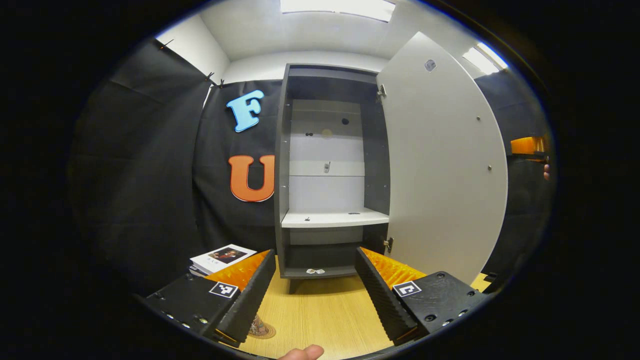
1. If I'm looking through this camera, how far away is the surface at (397, 93)?
A: 33.7 in
B: 15.4 in
B: 15.4 in
2. Checking: how far is the surface at (417, 128) from my camera right now?
A: 7.0 in
B: 3.7 in
C: 13.3 in
C: 13.3 in
3. depth of the booklet at (222, 257)
A: 37.3 in
B: 26.4 in
C: 18.7 in
C: 18.7 in
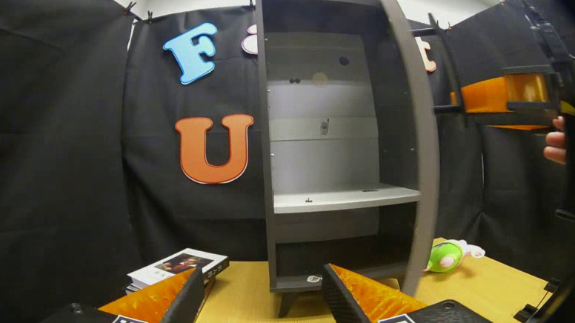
4. If I'm looking through this camera, how far away is the surface at (66, 164)?
A: 10.0 in
B: 4.7 in
C: 2.2 in
D: 21.4 in
D: 21.4 in
5. Checking: how far is the surface at (188, 157) from my camera right now?
A: 33.9 in
B: 64.5 in
C: 17.8 in
D: 9.4 in
A: 33.9 in
6. depth of the toy at (447, 255)
A: 20.4 in
B: 9.6 in
A: 20.4 in
